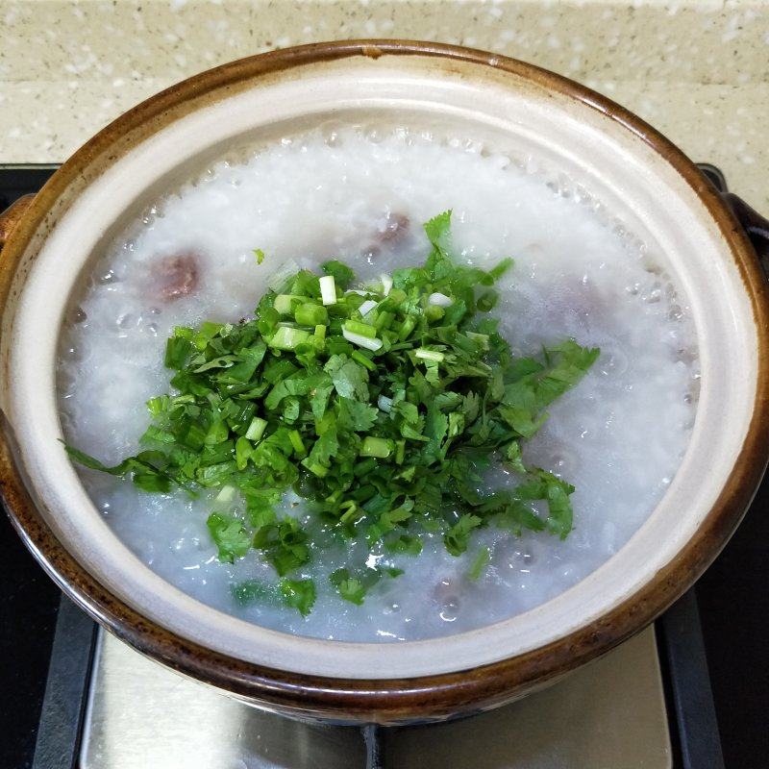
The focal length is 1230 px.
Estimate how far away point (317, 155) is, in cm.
40.6
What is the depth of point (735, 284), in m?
0.348
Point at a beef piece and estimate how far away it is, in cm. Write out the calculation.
Position in the image: (177, 277)
Edge pixels: (159, 298), (194, 255)
Size in the image = sqrt((194 - 159)**2 + (298 - 255)**2) = 55 px
Physical size ~ 1.8 cm
Depth = focal length * physical size / size in the image = 1230 * 1.8 / 55 = 40.3 cm
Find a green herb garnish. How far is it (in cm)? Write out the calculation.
Position in the image: (359, 419)
Edge pixels: (78, 461), (593, 361)
Size in the image = sqrt((593 - 78)**2 + (461 - 361)**2) = 525 px
Physical size ~ 14.8 cm
Depth = focal length * physical size / size in the image = 1230 * 14.8 / 525 = 34.7 cm
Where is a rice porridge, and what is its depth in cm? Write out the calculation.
Position in the image: (361, 234)
Edge pixels: (68, 330), (693, 397)
Size in the image = sqrt((693 - 68)**2 + (397 - 330)**2) = 629 px
Physical size ~ 19.6 cm
Depth = focal length * physical size / size in the image = 1230 * 19.6 / 629 = 38.3 cm
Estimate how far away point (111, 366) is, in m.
0.374
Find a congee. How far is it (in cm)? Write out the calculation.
Position in the image: (375, 386)
Edge pixels: (62, 391), (697, 382)
Size in the image = sqrt((697 - 62)**2 + (391 - 382)**2) = 635 px
Physical size ~ 18.5 cm
Depth = focal length * physical size / size in the image = 1230 * 18.5 / 635 = 35.8 cm
